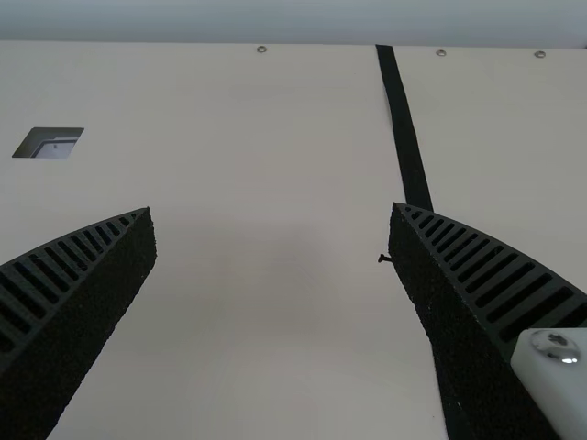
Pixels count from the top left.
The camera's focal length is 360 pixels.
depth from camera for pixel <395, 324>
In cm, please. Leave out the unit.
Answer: 27.9
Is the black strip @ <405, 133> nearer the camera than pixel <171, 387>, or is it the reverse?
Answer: pixel <171, 387>
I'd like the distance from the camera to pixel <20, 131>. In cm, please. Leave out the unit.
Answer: 41.6
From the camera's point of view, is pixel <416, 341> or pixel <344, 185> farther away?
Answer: pixel <344, 185>
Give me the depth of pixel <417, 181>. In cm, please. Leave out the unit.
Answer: 36.8
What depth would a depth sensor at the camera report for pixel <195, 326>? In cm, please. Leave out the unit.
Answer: 27.8
